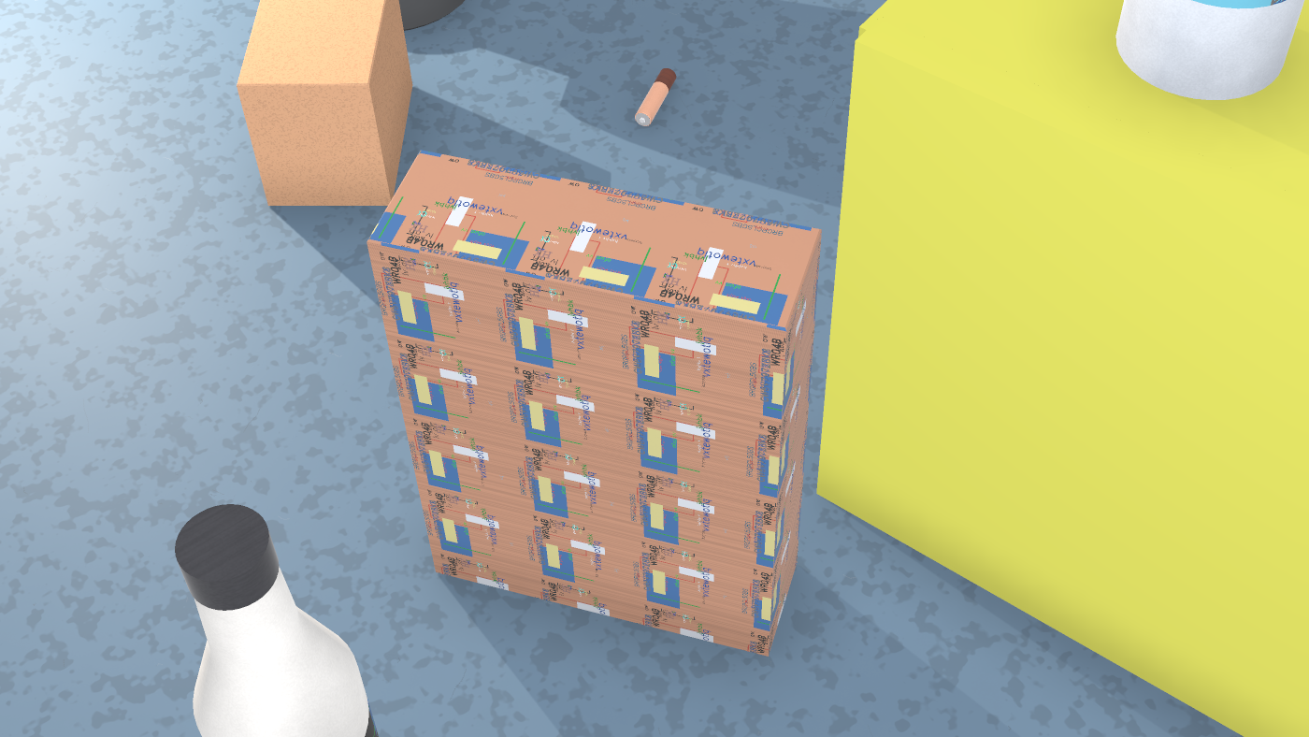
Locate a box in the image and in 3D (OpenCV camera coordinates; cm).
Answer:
(602, 392), at (-2.0, 0.9, 67.3)

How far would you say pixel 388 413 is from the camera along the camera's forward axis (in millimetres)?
882

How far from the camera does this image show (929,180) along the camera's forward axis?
2.144 feet

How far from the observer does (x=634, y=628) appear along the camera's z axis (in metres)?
0.79

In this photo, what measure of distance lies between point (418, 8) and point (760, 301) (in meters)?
0.53

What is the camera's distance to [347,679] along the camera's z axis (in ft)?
2.01

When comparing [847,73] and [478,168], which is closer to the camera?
[478,168]

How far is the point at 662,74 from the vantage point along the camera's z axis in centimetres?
103.8

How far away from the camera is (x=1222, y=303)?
60.1 centimetres

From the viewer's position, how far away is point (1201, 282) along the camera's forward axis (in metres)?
0.60

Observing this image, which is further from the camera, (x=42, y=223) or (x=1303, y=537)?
(x=42, y=223)

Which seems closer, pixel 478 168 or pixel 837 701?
pixel 478 168

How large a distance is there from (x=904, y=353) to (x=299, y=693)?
0.29 meters

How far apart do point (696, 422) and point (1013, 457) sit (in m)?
0.15

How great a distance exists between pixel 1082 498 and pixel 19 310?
1.890ft

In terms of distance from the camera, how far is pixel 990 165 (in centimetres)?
62.8

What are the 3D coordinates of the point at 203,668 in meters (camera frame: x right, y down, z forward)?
(-0.157, 0.104, 0.596)

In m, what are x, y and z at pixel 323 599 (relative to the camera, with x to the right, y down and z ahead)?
(-0.156, 0.109, 0.808)
